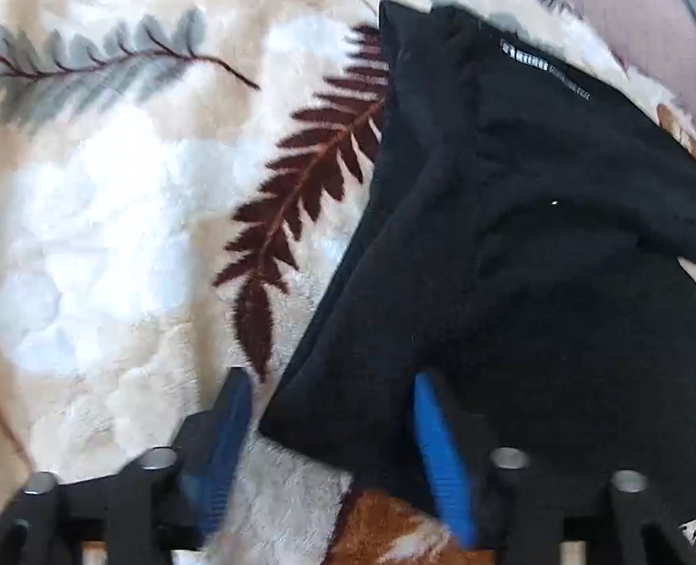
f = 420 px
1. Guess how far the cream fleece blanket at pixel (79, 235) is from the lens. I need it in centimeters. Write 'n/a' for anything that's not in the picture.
12.4 centimetres
